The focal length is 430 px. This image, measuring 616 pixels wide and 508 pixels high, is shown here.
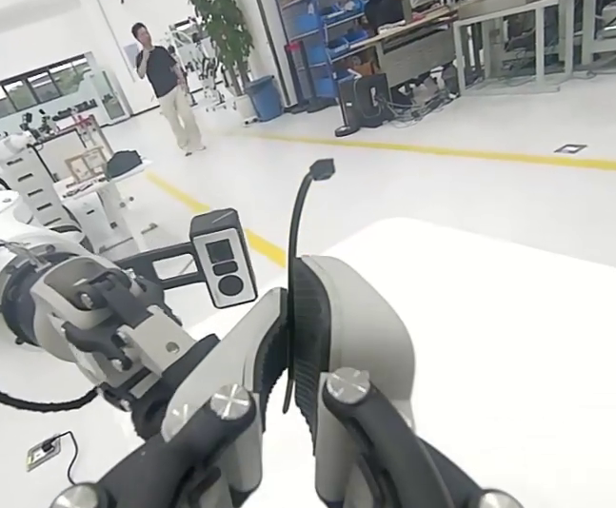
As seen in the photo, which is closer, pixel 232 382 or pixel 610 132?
pixel 232 382

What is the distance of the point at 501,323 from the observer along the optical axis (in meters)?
0.508

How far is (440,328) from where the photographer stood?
53.0cm

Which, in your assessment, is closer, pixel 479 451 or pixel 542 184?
pixel 479 451

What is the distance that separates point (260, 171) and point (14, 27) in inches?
162.19

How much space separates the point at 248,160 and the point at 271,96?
136.6 centimetres

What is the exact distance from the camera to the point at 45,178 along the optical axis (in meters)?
3.038

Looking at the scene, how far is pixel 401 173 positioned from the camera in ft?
9.815

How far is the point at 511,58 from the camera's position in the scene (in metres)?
4.063

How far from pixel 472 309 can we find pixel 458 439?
0.196 meters

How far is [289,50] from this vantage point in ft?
16.150

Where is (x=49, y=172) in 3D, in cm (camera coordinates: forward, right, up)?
(303.9, -189.0, 57.9)

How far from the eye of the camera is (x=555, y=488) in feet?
1.090

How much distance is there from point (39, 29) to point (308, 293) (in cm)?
698.9

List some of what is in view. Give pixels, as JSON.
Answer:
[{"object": "black zip tie", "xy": [295, 240]}]

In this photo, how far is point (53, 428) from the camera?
5.279 feet

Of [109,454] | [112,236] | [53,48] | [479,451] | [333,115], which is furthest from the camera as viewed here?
[53,48]

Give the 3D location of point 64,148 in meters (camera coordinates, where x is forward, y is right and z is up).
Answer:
(2.990, -1.747, 0.735)
